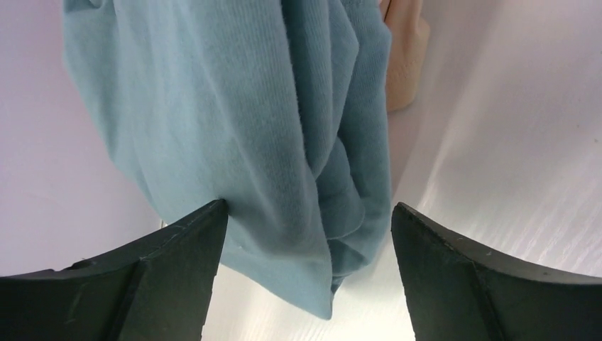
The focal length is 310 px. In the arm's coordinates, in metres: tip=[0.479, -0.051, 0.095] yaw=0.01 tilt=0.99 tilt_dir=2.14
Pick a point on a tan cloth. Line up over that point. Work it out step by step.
Tan cloth: at (408, 26)
Where the gripper would land: (306, 210)
Gap right in the picture ≈ 0.029 m
Gap up in the picture ≈ 0.095 m
Picture right, in the arm's axes = (cos(yaw), sin(yaw)) = (cos(0.01), sin(0.01)) = (1.000, 0.010)
Picture up, in the arm's axes = (-sin(yaw), cos(yaw)) = (-0.010, 1.000)
Move = gap right × picture right + gap up × picture up = 0.029 × (1.000, 0.010) + 0.095 × (-0.010, 1.000) = (0.028, 0.095) m
New position = tip + move = (0.479, -0.051) + (0.028, 0.095) = (0.507, 0.044) m
Distance to move = √(0.028² + 0.095²) = 0.099 m
Lined up already (within 0.02 m)? 0.099 ≥ 0.02, so no
